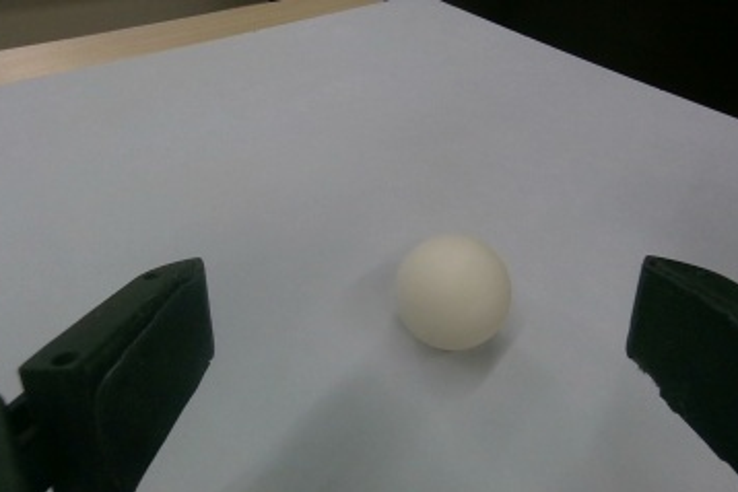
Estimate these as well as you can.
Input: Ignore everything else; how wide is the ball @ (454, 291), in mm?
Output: 37 mm
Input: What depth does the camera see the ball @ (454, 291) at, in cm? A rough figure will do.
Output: Approximately 14 cm.
